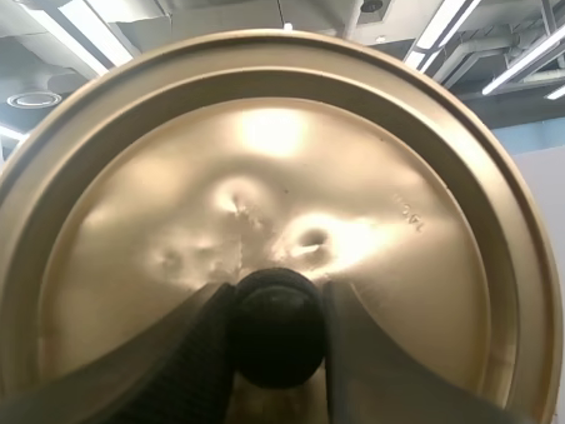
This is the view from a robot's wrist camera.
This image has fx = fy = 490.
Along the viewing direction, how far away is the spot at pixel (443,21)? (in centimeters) About 267.1 cm.
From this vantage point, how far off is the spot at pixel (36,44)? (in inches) About 120.3 in.
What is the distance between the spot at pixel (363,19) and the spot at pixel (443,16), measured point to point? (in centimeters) About 75.2 cm.
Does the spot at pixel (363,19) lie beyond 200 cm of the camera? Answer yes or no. Yes.
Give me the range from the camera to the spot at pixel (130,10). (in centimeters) About 243.4 cm.
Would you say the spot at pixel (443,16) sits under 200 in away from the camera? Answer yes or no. Yes.
